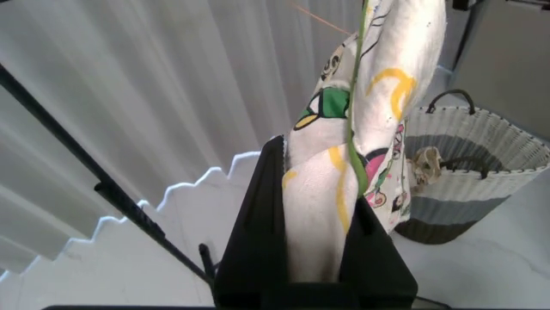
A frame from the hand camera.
Prompt: Is the camera more than 2 m away from the spot at pixel (x=501, y=68)? (Y/N)
Response: N

Prompt: Estimate, in the real 3D scene, the distance from the spot at pixel (x=243, y=102) to the spot at pixel (x=501, y=68).
Response: Approximately 1.30 m

Prompt: Can you tell me whether the spot at pixel (x=97, y=209) or the spot at pixel (x=492, y=236) is closer to the camera?
Response: The spot at pixel (x=492, y=236)

Prompt: Quick one: depth of the spot at pixel (x=243, y=102)?
Response: Approximately 1.35 m

